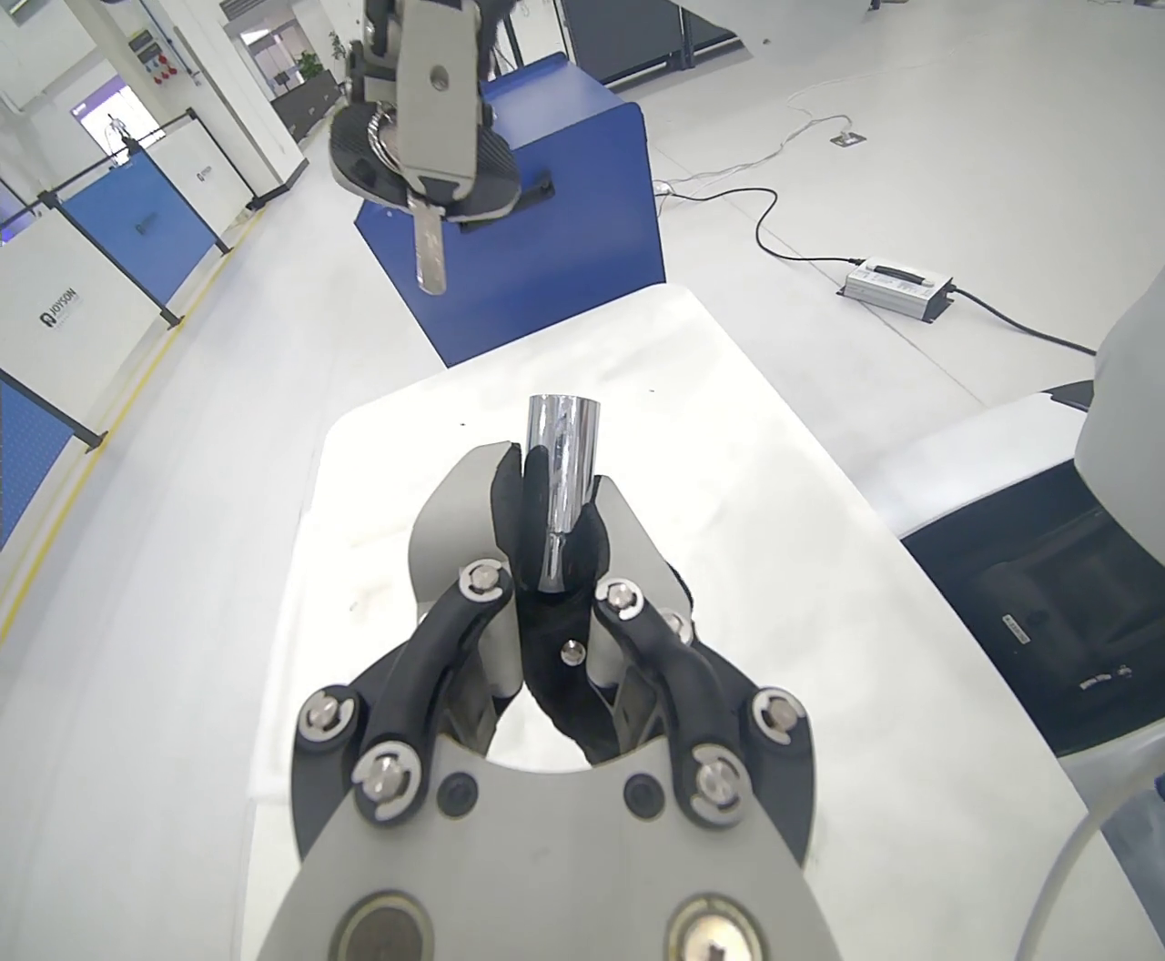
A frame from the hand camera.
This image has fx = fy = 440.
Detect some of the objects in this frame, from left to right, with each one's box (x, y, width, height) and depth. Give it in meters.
- blue partition panel: [63, 154, 153, 150], 3.331 m
- white partition panel: [148, 120, 104, 116], 3.989 m
- green plant: [297, 51, 27, 30], 5.123 m
- silver power adapter: [839, 258, 115, 65], 1.197 m

